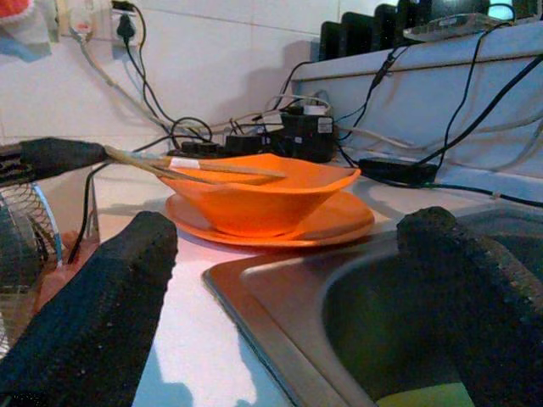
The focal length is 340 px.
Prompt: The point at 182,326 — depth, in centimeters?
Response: 20.7 cm

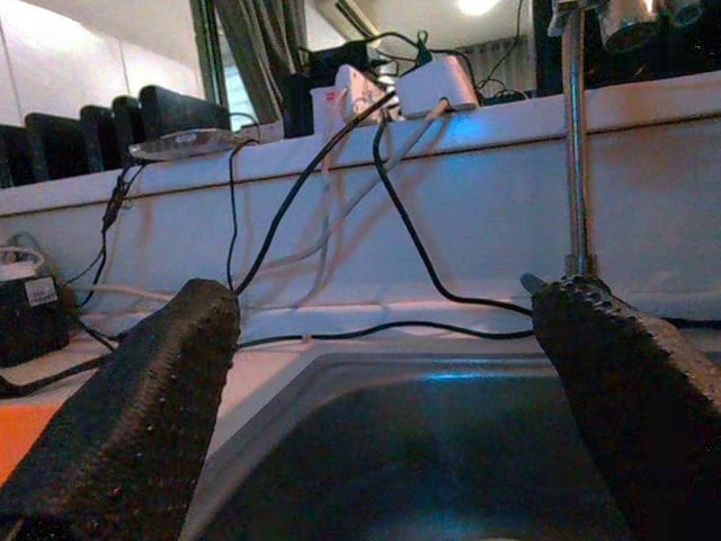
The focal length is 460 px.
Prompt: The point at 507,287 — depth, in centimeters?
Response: 47.5 cm

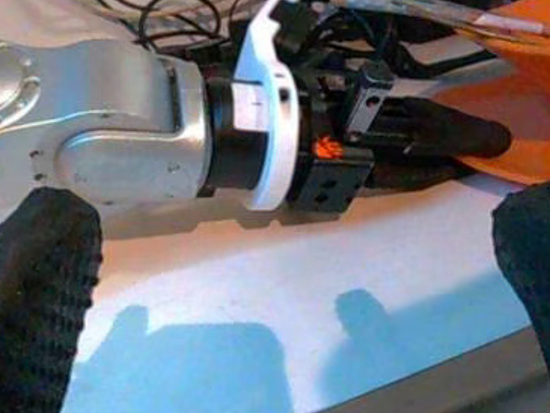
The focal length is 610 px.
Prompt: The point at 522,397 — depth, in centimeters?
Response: 16.6 cm

